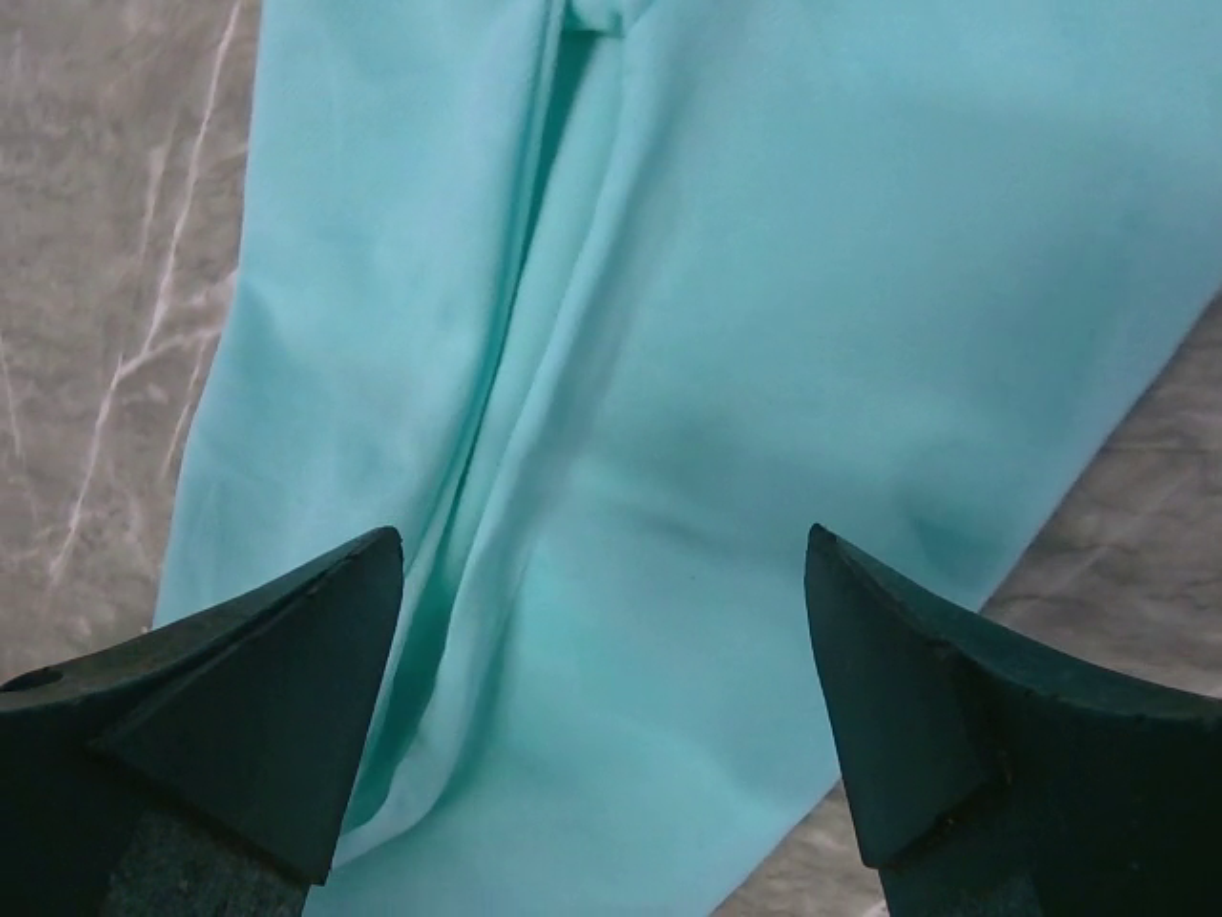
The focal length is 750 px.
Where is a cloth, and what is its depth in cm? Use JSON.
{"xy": [625, 291], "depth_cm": 18.2}
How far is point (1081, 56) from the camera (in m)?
0.14
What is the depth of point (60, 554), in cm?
28.8
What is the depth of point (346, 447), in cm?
20.9
